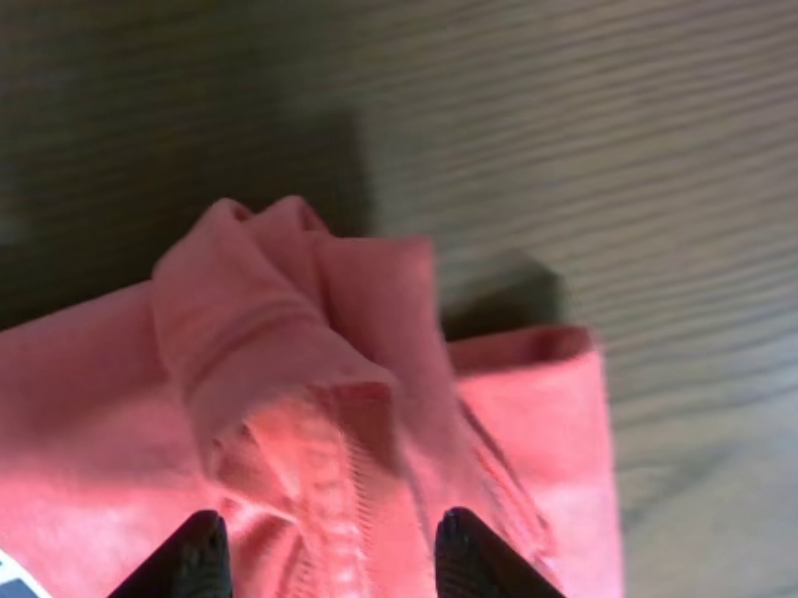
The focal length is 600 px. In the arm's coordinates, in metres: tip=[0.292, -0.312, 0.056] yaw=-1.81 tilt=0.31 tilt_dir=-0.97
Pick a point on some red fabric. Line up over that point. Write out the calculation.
Red fabric: pixel (253, 390)
Going straight down, the gripper lands at: (311, 495)
Offset right in the picture ≈ -0.010 m
Offset up in the picture ≈ 0.018 m
Picture right, in the arm's axes = (cos(yaw), sin(yaw)) = (cos(-1.81), sin(-1.81)) = (-0.237, -0.972)
Picture up, in the arm's axes = (-sin(yaw), cos(yaw)) = (0.972, -0.237)
Move = offset right × picture right + offset up × picture up = -0.010 × (-0.237, -0.972) + 0.018 × (0.972, -0.237) = (0.020, 0.005) m
New position = tip + move = (0.292, -0.312) + (0.020, 0.005) = (0.312, -0.307) m
Distance to move = √(0.020² + 0.005²) = 0.021 m
Lined up already (within 0.02 m)? 0.021 ≥ 0.02, so no
